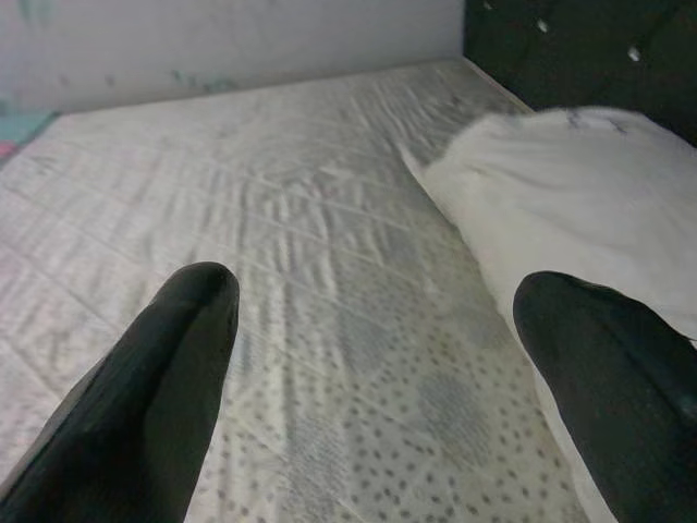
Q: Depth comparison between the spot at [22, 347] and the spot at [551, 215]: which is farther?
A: The spot at [22, 347]
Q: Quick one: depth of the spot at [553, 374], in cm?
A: 8.9 cm
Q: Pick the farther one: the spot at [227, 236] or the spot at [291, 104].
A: The spot at [291, 104]
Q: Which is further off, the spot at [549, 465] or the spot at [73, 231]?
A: The spot at [73, 231]
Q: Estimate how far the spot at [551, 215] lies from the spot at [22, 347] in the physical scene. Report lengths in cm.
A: 64.6 cm
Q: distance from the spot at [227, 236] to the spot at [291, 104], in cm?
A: 54.2 cm
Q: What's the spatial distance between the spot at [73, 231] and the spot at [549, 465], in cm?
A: 78.0 cm
